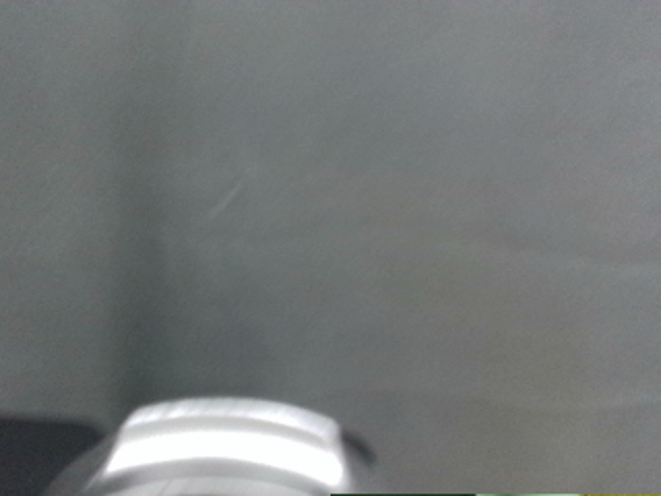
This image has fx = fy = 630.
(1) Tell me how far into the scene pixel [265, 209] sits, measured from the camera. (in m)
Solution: 0.413
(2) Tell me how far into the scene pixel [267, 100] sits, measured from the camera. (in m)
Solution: 0.388
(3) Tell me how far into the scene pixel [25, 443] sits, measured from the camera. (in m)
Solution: 0.286
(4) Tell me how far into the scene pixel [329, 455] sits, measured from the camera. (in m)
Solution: 0.151
